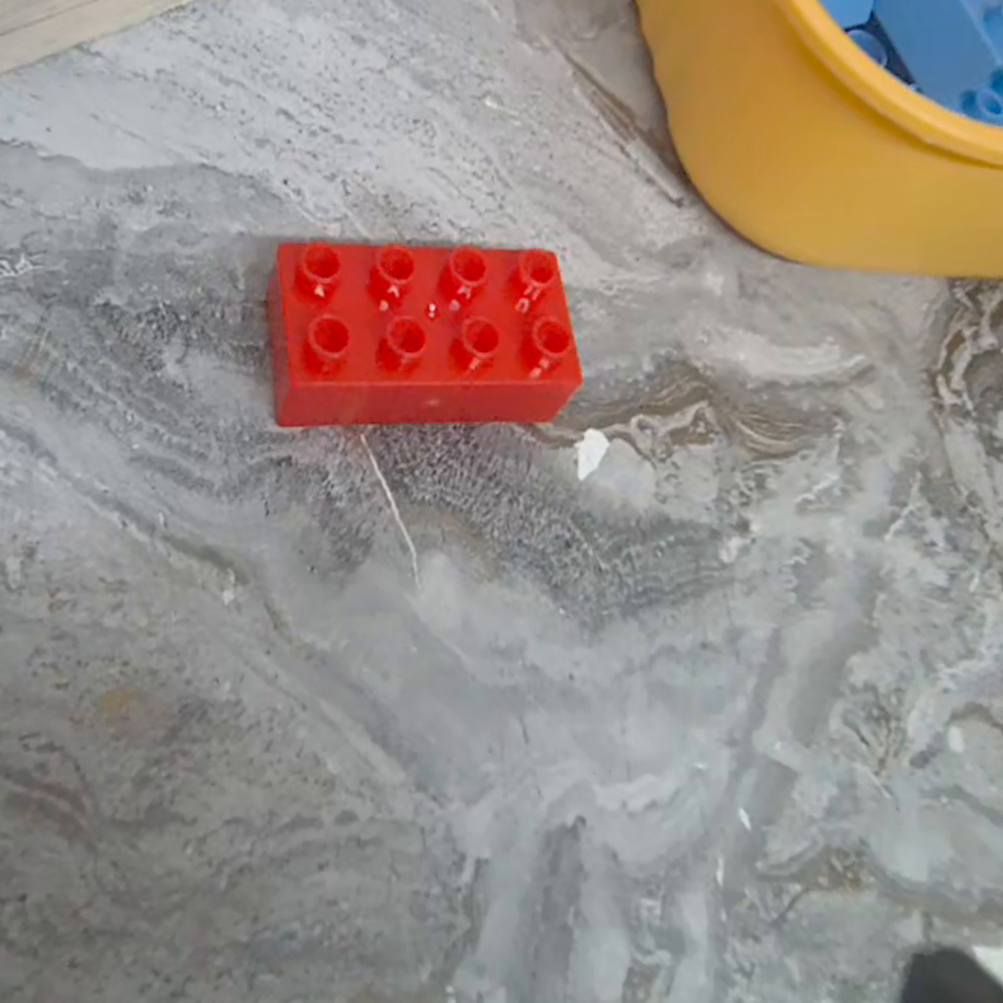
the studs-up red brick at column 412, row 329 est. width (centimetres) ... 3.6
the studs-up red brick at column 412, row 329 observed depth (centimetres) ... 21.0
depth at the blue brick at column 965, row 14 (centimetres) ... 25.7
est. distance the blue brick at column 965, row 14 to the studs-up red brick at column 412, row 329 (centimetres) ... 16.9
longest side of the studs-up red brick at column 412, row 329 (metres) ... 0.064
